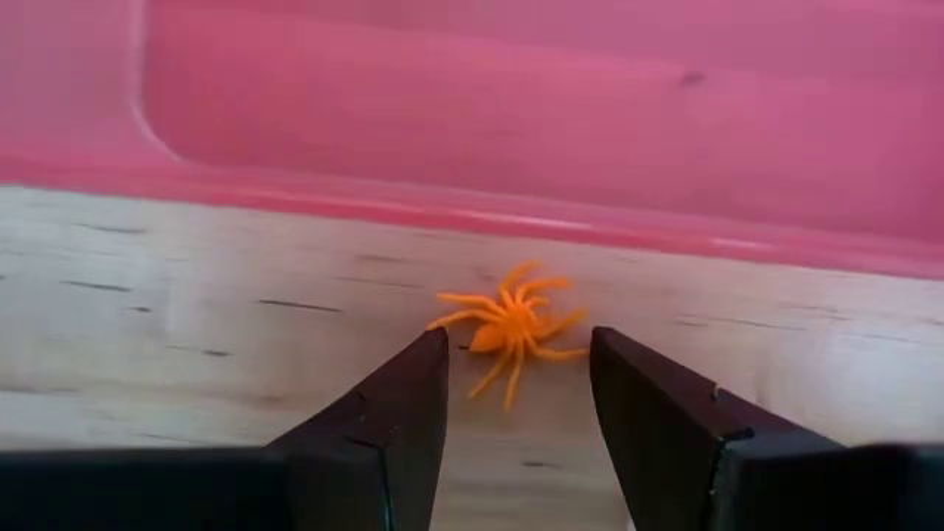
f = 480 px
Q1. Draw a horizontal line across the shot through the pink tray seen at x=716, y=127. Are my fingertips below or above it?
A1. below

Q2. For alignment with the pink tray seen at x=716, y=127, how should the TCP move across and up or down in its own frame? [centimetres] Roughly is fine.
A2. 4 centimetres to the right and 5 centimetres up

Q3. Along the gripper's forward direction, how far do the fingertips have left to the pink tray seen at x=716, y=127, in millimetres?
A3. 17 millimetres

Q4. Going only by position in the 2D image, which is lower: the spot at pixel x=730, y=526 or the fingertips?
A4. the spot at pixel x=730, y=526

